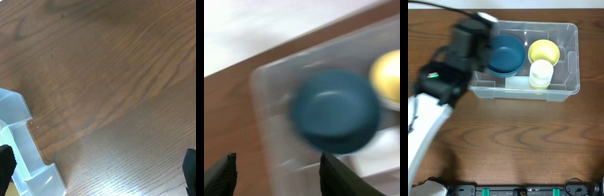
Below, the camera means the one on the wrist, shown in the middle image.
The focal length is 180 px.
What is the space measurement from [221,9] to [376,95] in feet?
1.179

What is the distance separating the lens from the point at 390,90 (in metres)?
0.395

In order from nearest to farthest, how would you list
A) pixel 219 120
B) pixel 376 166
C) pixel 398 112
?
pixel 376 166, pixel 398 112, pixel 219 120

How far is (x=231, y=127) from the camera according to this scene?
446 mm

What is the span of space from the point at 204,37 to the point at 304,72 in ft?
0.879

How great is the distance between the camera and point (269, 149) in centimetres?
40.9

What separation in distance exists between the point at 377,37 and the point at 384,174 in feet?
0.858

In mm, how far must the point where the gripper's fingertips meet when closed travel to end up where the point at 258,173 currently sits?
338

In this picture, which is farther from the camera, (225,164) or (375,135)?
(375,135)

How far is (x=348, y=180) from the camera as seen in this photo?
0.219ft

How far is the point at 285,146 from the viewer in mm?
407

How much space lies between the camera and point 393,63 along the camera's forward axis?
374mm

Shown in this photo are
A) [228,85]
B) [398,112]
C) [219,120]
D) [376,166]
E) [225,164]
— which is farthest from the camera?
[228,85]

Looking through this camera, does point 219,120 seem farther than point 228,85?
No

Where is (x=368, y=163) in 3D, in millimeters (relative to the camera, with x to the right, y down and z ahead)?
(127, 129, 369)

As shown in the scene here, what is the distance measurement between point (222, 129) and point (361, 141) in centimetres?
33.8

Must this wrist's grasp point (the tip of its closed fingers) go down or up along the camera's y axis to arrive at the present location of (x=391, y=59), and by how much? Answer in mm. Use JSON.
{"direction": "up", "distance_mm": 109}

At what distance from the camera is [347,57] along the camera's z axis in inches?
17.70

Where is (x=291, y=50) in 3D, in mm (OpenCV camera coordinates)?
(-31, -137, 515)

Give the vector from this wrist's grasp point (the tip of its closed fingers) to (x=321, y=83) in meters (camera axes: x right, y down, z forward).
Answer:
(0.055, -0.062, 0.279)

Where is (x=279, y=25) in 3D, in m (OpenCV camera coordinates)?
(-0.059, -0.192, 0.462)

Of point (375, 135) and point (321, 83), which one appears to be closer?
point (375, 135)

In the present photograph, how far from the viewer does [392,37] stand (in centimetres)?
38.2

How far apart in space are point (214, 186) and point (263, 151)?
1.182ft

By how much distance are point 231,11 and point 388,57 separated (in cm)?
34.7

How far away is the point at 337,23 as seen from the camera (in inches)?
20.82

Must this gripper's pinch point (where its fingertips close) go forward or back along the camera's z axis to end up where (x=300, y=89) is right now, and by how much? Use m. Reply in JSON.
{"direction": "forward", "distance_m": 0.264}
